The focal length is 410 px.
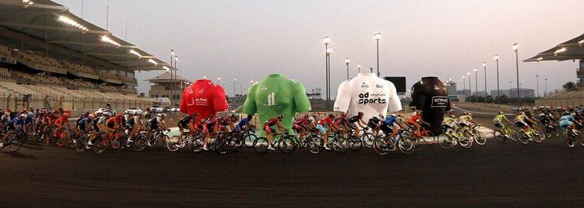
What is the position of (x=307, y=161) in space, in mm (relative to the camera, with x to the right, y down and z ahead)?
(439, 1628, 11580)

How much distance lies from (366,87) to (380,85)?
0.59 m

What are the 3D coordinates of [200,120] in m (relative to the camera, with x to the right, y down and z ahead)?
(-3.67, 0.65, 16.38)

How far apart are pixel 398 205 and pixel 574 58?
83409 mm

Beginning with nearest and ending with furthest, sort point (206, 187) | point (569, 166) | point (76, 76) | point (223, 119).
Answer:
point (206, 187)
point (569, 166)
point (223, 119)
point (76, 76)

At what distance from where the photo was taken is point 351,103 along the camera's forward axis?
16.8 meters

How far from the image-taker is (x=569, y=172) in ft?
29.7

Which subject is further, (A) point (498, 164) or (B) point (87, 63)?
(B) point (87, 63)

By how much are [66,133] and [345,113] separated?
11164mm

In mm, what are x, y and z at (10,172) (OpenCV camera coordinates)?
(-6648, 1612, 9707)

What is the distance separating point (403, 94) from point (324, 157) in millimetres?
19933

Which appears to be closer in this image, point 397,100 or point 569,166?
point 569,166

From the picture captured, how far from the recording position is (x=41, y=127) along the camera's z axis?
17242 mm

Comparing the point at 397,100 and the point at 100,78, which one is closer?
the point at 397,100

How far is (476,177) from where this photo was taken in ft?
28.5

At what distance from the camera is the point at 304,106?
15.6 meters

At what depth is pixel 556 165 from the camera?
10179 millimetres

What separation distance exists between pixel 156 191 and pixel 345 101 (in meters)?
10.5

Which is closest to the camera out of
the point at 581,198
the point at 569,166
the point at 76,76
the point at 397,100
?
the point at 581,198

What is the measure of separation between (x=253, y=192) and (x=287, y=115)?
834 centimetres

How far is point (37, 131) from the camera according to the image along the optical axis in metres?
17.4

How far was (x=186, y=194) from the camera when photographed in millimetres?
7228

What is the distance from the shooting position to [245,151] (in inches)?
554
